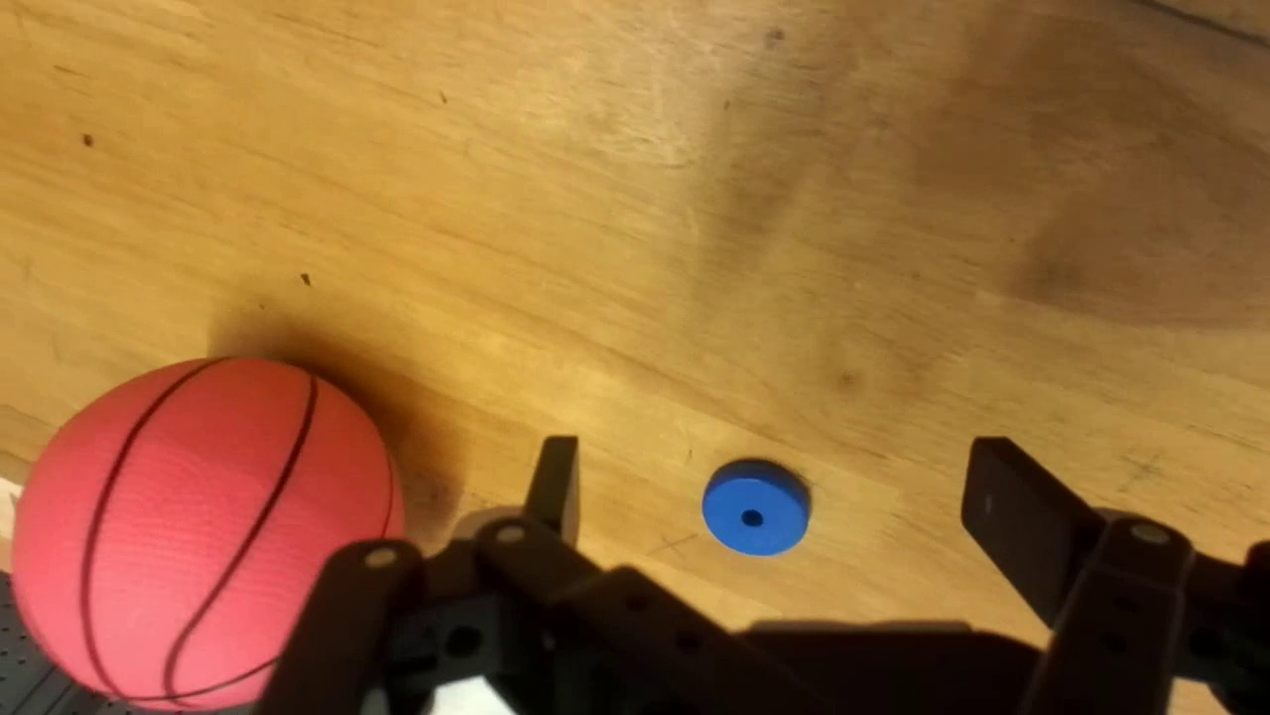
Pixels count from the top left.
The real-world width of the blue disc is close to 38 millimetres.
